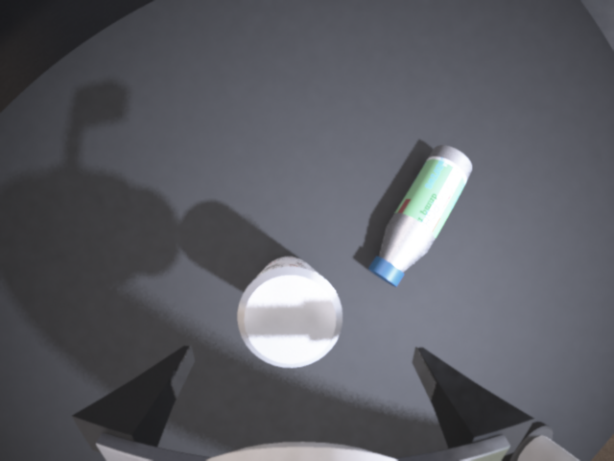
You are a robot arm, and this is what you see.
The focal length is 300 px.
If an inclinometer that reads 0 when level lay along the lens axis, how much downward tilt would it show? around 85 degrees
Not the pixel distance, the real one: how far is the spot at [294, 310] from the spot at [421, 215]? around 15.3 centimeters
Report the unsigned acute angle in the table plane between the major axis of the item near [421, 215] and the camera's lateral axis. around 55 degrees
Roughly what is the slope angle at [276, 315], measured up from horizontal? around 0 degrees
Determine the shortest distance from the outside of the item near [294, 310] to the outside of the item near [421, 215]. around 4.5 centimeters
